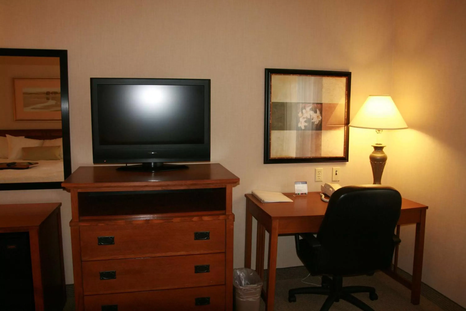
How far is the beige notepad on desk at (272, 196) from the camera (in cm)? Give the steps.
Edge pixels: (254, 195), (292, 200)
True size ≈ 26.5 cm
Apparent size = √((292 - 254)² + (200 - 195)²) = 38 px
Focal length ≈ 320 px
Distance = focal length · true size / apparent size = 320 · 26.5 / 38 = 223.2 cm
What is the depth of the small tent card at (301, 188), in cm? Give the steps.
Edge pixels: (301, 181), (301, 195)
True size ≈ 10.4 cm
Apparent size = 195 - 181 = 14 px
Distance = focal length · true size / apparent size = 320 · 10.4 / 14 = 237.7 cm
